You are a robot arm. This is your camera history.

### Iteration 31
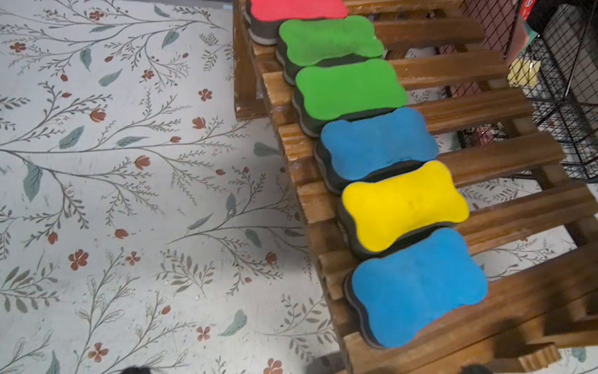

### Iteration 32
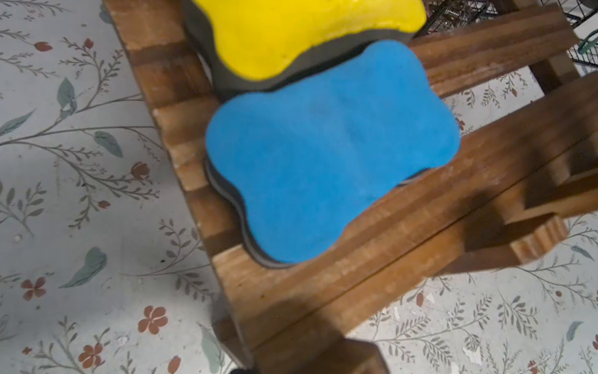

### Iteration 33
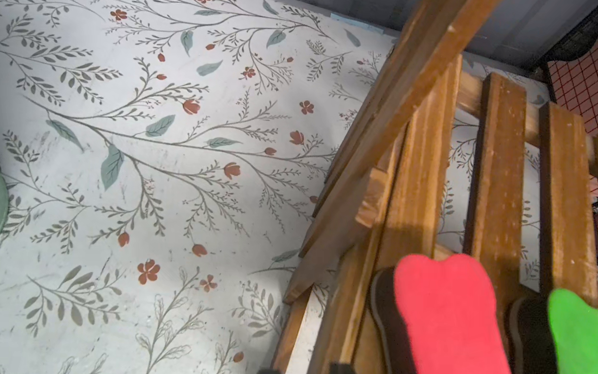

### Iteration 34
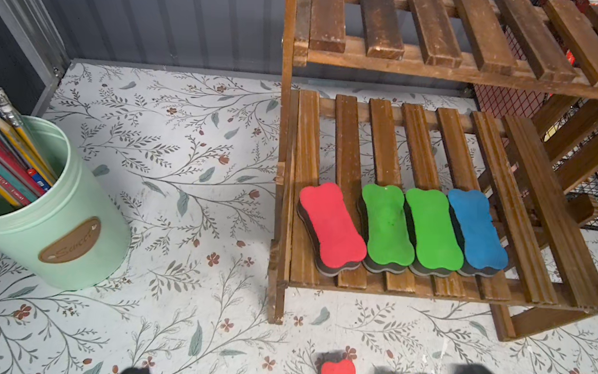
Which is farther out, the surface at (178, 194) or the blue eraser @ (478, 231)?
the surface at (178, 194)

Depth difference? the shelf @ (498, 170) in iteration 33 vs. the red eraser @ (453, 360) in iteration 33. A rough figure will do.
6 cm

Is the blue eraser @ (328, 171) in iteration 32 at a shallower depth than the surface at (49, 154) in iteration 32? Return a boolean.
true

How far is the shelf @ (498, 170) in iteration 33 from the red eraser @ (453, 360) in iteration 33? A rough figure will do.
10 cm

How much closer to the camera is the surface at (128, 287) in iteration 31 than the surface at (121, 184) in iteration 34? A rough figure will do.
17 cm

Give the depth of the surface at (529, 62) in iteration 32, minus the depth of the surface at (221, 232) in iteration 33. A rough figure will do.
-12 cm

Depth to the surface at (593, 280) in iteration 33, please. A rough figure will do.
14 cm

